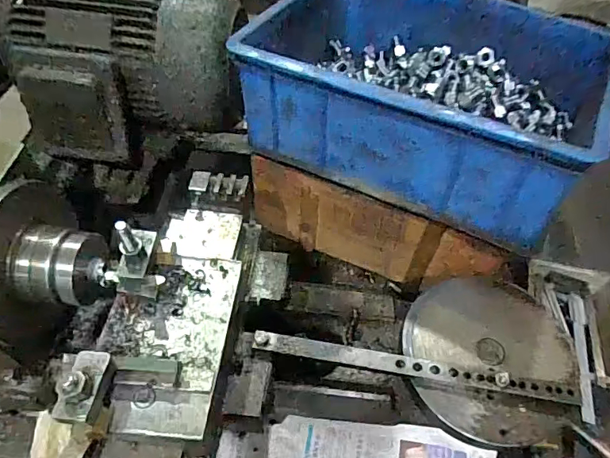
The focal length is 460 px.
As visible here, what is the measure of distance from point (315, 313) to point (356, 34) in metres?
0.450

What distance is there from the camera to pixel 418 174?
522 millimetres

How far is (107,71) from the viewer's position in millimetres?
580

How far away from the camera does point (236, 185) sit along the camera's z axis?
0.574 m

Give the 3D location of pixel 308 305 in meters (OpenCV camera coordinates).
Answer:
(0.004, 0.090, 0.539)

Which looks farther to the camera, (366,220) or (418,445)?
(366,220)

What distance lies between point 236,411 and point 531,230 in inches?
14.10

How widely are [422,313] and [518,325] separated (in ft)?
0.355

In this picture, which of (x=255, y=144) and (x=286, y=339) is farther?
(x=255, y=144)

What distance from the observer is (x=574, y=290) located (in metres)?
0.668

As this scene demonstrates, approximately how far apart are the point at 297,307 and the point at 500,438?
254mm

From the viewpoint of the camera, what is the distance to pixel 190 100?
0.647 meters

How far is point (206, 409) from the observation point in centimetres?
38.7

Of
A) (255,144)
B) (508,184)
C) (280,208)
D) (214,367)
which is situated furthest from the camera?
(280,208)

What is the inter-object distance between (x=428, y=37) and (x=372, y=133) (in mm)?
255

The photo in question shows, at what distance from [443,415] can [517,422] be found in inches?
2.96

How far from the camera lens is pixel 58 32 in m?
0.614

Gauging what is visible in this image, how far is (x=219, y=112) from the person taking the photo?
66.0 centimetres

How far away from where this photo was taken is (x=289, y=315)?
1.765ft

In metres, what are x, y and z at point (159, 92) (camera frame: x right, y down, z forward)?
(-0.190, -0.178, 0.641)

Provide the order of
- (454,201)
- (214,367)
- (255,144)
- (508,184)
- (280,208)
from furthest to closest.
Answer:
(280,208), (255,144), (454,201), (508,184), (214,367)

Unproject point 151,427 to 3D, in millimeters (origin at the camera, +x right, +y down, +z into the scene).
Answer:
(-125, 162, 375)

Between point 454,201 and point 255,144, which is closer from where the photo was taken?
point 454,201
